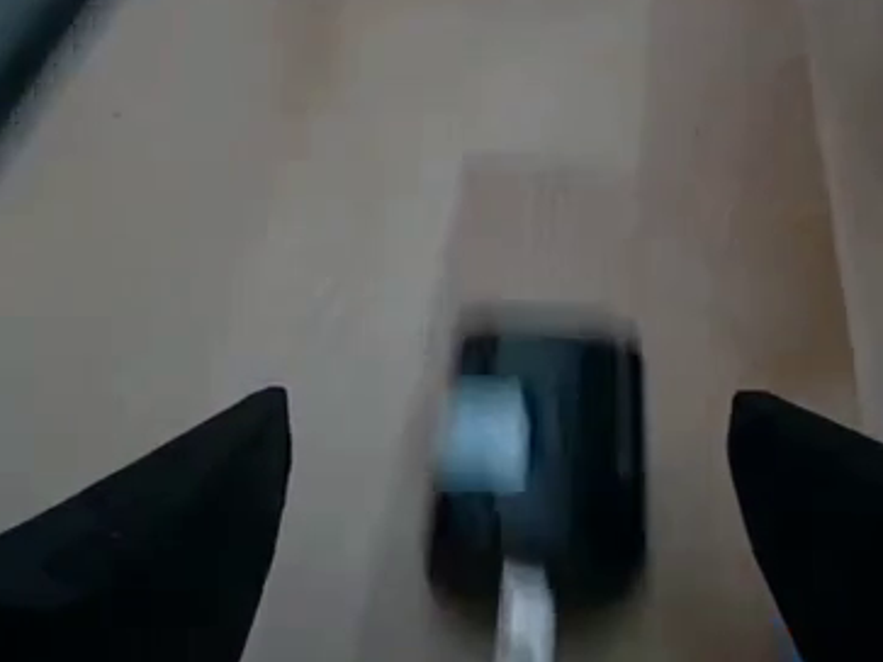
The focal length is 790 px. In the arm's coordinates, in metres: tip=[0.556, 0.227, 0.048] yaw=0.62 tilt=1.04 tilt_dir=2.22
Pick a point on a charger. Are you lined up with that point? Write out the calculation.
Charger: pixel (543, 487)
Where the gripper would land if lowered straight down: (501, 486)
Error right in the picture ≈ 0.006 m
Error up in the picture ≈ 0.000 m
Picture right, in the arm's axes = (cos(yaw), sin(yaw)) = (cos(0.62), sin(0.62)) = (0.814, 0.581)
Picture up, in the arm's axes = (-sin(yaw), cos(yaw)) = (-0.581, 0.814)
Move = error right * picture right + error up * picture up = 0.006 * (0.814, 0.581) + 0.000 * (-0.581, 0.814) = (0.005, 0.003) m
Target = tip + move = (0.556, 0.227) + (0.005, 0.003) = (0.561, 0.230) m
Length of the move = sqrt(0.005^2 + 0.003^2) = 0.006 m
Lined up (within 0.02 m)? 0.006 < 0.02, so yes
